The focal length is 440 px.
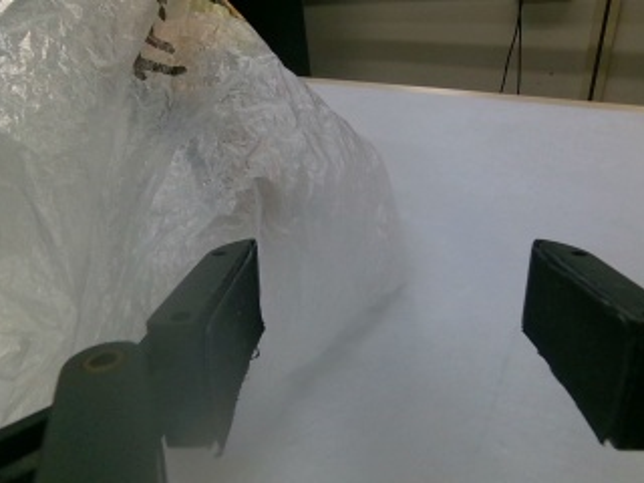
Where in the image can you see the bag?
[79,190]

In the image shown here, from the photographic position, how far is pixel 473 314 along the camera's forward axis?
219 millimetres

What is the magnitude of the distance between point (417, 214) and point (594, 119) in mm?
215

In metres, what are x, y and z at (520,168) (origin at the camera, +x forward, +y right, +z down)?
(0.329, 0.154, -0.057)

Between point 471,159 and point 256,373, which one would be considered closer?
point 256,373

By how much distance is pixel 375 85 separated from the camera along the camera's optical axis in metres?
0.536

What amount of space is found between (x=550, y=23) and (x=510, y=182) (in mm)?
1282

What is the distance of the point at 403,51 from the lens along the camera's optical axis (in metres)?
1.592

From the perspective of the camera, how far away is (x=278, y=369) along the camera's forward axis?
0.211 metres

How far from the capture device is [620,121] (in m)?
0.368

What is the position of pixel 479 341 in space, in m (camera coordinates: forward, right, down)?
(0.205, 0.076, 0.048)

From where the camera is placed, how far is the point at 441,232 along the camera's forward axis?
0.280m

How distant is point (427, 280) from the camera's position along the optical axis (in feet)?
0.806

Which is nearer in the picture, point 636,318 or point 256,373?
point 636,318

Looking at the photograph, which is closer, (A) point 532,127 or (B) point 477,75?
(A) point 532,127

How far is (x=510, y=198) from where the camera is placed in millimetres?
298

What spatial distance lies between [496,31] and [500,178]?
130.2cm

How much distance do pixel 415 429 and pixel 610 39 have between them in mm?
1500
